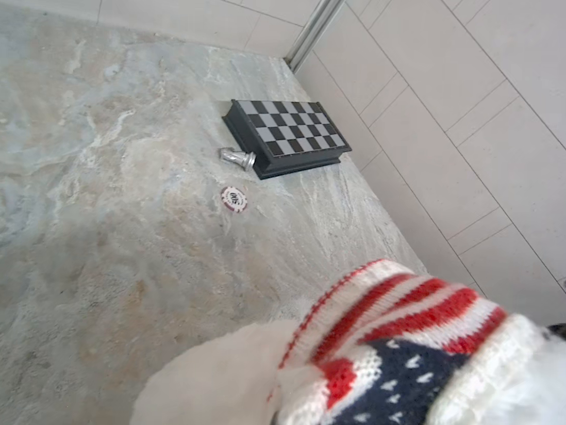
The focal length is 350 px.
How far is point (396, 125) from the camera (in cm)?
76.6
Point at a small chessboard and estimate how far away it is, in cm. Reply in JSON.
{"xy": [291, 134], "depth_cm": 60.9}
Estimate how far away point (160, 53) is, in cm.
57.2
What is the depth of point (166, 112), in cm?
51.0
